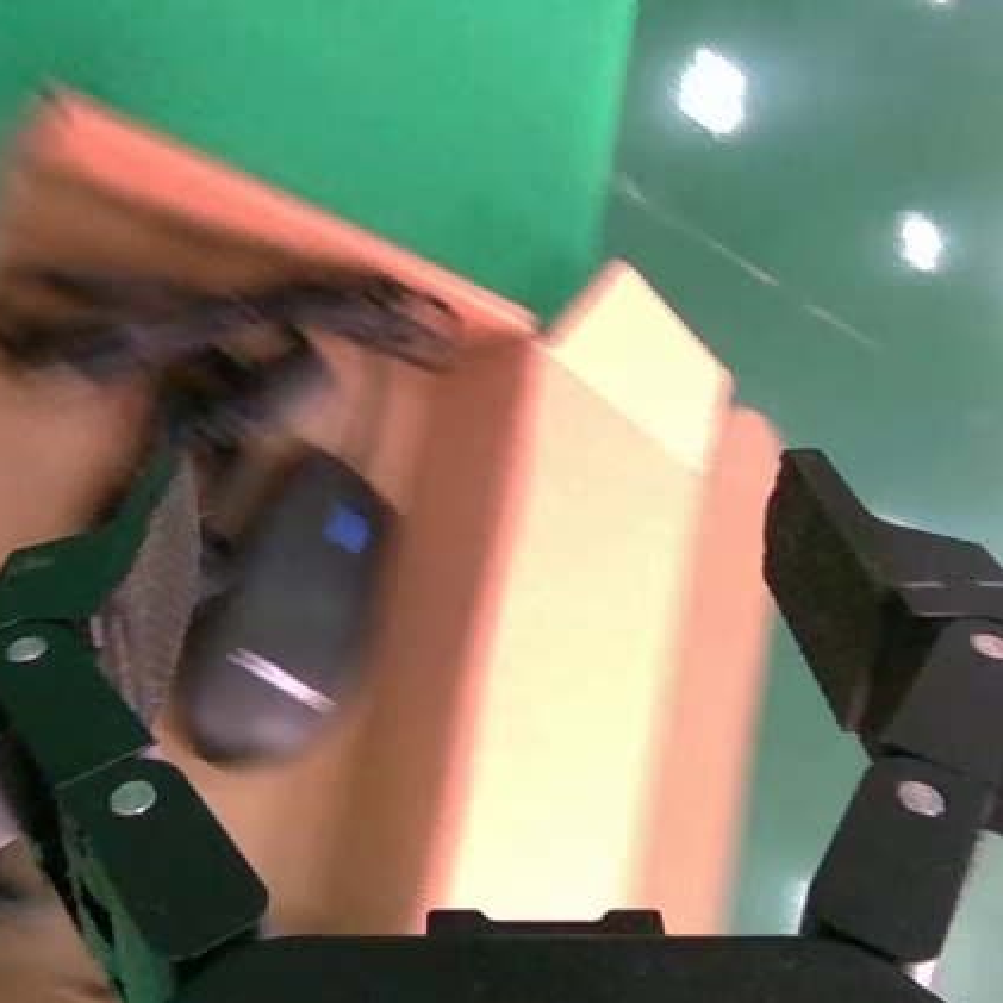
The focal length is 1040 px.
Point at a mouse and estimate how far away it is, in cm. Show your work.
Position in the image: (272, 658)
Edge pixels: (212, 760), (368, 485)
Size in pixels = sqrt((368 - 212)**2 + (760 - 485)**2) = 316 px
Real size ~ 11.0 cm
Distance = focal length * real size / size in pixels = 1040 * 11.0 / 316 = 36.2 cm
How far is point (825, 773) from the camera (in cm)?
56.1
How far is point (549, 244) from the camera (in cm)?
45.4
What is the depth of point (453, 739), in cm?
35.6
